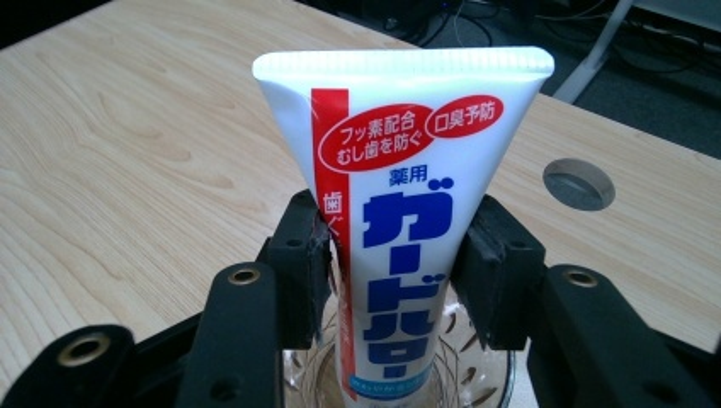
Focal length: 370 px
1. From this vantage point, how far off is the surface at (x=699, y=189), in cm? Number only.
26.4
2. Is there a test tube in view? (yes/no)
No
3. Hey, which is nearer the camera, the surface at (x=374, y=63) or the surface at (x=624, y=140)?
surface at (x=374, y=63)
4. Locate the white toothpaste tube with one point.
(x=407, y=204)
